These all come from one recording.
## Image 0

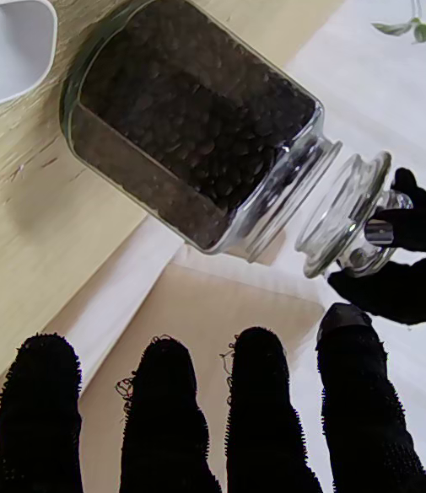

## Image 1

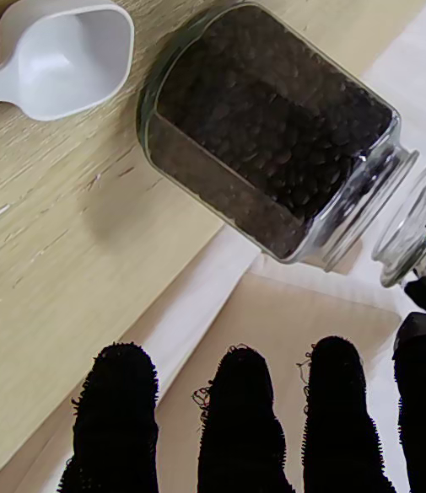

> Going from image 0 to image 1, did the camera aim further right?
no
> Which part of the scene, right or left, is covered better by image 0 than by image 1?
right
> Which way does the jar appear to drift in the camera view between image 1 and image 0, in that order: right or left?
left
